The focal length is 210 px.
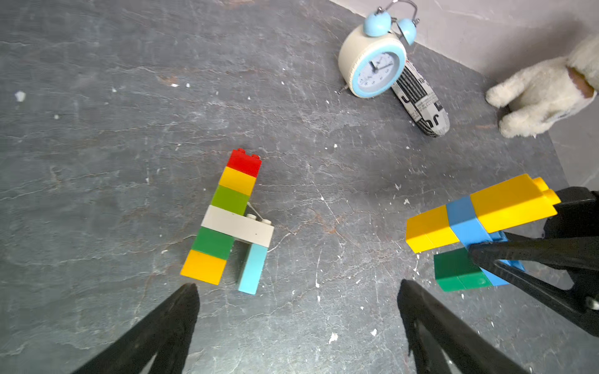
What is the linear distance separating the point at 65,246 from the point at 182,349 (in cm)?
17.6

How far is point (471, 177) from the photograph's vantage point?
1.245 ft

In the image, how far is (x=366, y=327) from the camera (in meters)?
0.236

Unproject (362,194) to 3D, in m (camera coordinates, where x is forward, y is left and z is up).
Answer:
(0.291, -0.089, -0.020)

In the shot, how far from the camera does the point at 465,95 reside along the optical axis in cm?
46.2

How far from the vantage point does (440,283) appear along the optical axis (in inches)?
7.98

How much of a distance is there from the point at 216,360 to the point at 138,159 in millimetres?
194

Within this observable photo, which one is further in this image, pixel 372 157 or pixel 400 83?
pixel 400 83

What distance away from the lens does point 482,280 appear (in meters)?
0.180

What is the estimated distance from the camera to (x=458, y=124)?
1.371 ft

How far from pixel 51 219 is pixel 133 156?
0.253 feet

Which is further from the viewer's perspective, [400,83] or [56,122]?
[400,83]

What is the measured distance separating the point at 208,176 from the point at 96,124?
118 millimetres

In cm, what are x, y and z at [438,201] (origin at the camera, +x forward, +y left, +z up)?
(33.4, -22.2, -3.3)

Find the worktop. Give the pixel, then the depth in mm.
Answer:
(97, 162), 202 mm

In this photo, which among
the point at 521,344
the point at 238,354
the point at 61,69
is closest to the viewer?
the point at 238,354

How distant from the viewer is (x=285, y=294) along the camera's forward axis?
0.219 metres

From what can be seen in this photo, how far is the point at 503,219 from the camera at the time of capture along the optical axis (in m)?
0.155

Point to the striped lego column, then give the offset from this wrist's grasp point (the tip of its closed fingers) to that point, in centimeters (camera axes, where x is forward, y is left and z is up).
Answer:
[226,223], offset (9.7, 6.6, 1.2)
